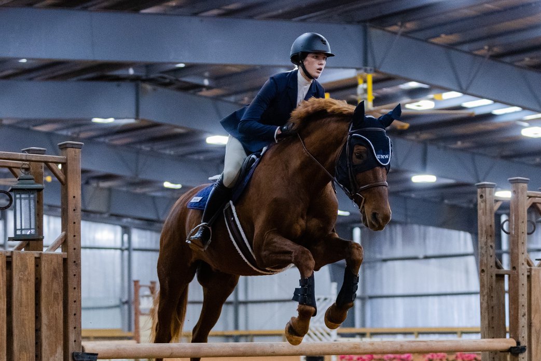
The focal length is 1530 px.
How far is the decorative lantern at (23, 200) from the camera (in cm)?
786.3
